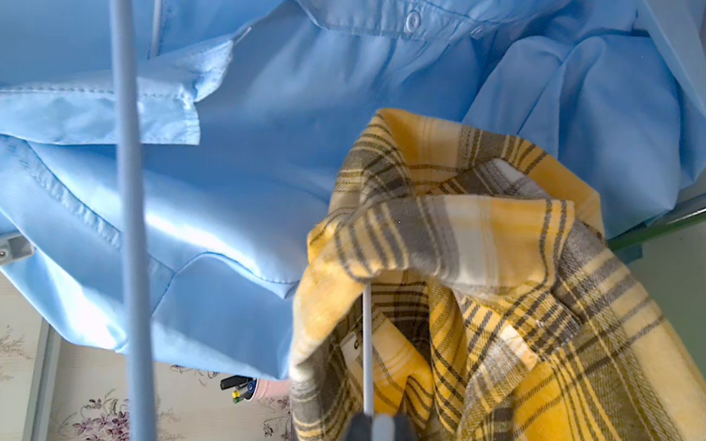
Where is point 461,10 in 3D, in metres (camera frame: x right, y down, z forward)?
(0.078, -0.140, 0.310)

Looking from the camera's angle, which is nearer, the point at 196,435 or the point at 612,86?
the point at 612,86

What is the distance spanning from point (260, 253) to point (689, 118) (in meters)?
0.300

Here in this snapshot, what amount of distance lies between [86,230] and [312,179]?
0.397 feet

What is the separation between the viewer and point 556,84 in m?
0.341

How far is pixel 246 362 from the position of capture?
0.914ft

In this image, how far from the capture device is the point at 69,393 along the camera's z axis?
78.8cm

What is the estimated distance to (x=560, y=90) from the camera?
1.113ft

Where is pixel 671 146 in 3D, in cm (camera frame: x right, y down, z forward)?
(21.6, -4.7, 29.4)

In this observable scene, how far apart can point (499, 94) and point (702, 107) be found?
14.3cm

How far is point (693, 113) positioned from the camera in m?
0.298

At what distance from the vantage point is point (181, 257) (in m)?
0.252

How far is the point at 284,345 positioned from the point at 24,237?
14.6cm

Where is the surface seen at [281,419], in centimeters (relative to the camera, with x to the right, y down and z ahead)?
(-13.5, 36.0, 93.3)

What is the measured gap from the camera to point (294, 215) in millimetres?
269

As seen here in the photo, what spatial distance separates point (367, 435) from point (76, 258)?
7.71 inches

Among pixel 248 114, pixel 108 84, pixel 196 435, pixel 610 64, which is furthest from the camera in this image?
pixel 196 435

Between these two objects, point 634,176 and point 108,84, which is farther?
point 634,176

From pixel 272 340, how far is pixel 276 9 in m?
0.179

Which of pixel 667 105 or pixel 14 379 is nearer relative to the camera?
pixel 667 105

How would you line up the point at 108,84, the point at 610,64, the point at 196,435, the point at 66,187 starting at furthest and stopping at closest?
the point at 196,435 > the point at 610,64 > the point at 66,187 > the point at 108,84

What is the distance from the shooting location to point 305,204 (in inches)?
10.91

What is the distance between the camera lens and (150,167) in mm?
231
